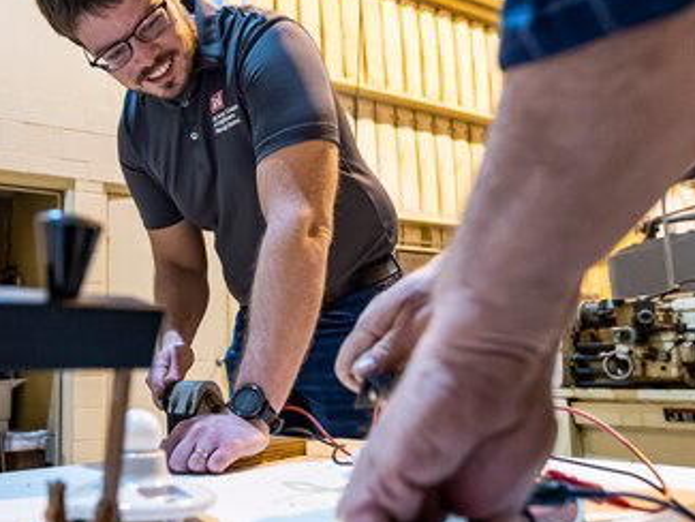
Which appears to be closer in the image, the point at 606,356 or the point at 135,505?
the point at 135,505

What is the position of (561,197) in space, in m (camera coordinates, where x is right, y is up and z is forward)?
(0.10, 0.03, 0.39)

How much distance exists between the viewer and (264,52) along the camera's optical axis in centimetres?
126

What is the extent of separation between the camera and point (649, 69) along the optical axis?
0.37 m

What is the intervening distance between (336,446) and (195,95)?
712 millimetres

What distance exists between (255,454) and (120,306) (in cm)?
68

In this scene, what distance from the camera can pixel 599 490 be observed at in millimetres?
632

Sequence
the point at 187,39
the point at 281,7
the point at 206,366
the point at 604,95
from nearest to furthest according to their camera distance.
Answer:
the point at 604,95, the point at 187,39, the point at 206,366, the point at 281,7

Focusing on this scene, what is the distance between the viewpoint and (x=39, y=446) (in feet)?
10.7

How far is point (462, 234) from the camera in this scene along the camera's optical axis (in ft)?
1.47

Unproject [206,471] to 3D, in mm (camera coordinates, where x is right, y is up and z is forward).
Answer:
(-188, -273, 898)

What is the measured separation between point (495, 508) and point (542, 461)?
42 millimetres

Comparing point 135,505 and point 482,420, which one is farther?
point 135,505

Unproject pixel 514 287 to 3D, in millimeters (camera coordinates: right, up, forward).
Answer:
(86, -16, 421)

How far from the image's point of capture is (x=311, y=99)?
1220mm

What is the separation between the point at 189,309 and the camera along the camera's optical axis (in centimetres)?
157

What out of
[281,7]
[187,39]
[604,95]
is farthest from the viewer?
[281,7]

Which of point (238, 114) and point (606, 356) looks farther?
point (606, 356)

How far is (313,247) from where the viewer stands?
1165 mm

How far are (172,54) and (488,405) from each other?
3.38 ft

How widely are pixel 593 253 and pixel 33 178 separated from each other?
2912 mm

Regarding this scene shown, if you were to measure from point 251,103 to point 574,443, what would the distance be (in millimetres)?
2742

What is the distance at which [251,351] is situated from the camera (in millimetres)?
1100
